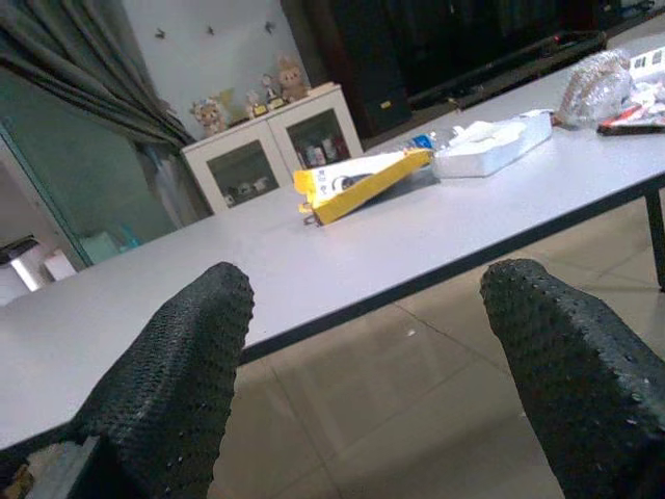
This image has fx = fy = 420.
How wide is the bubble wrap, for grasping purposes?
[A] 7cm [B] 14cm
Answer:
[A]
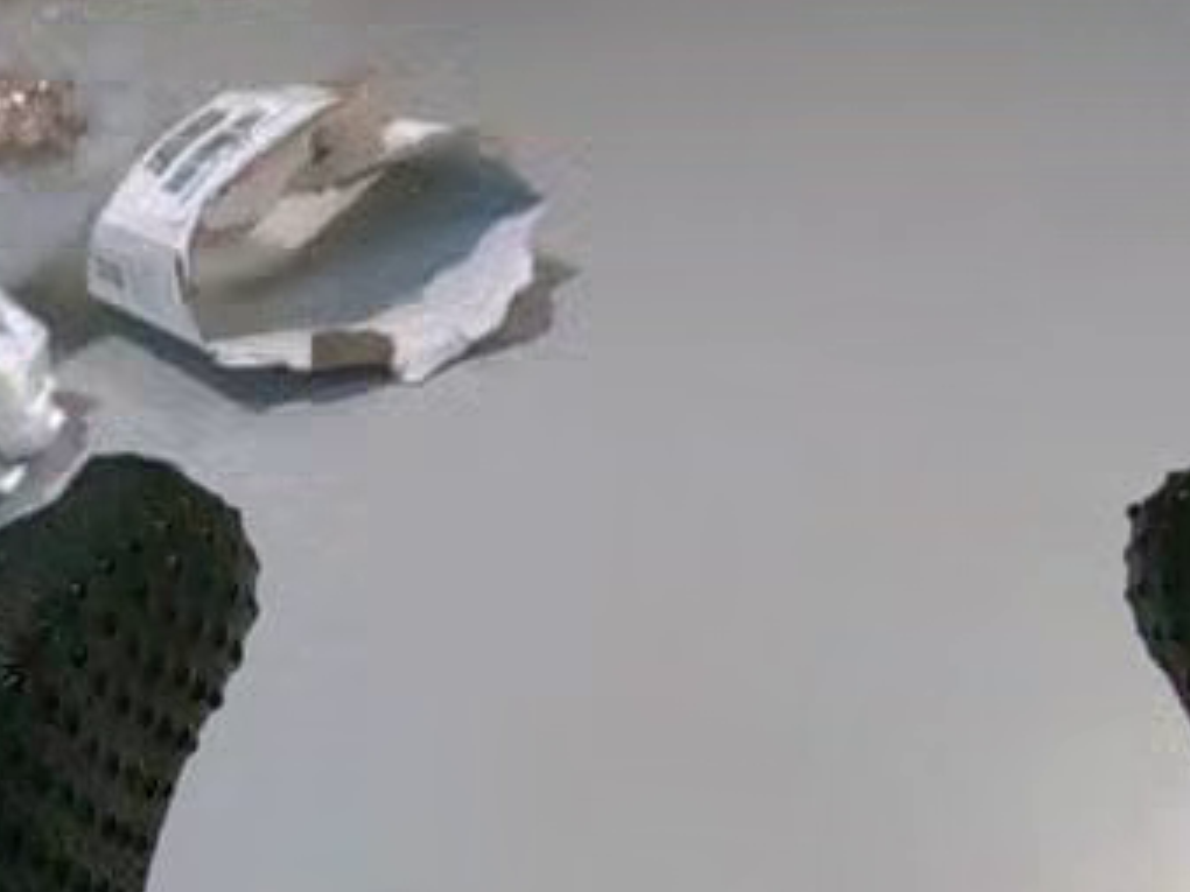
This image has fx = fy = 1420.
How wide is the torn white carton at (x=292, y=232), for grasping purposes?
[A] 4cm [B] 6cm
Answer:
[B]
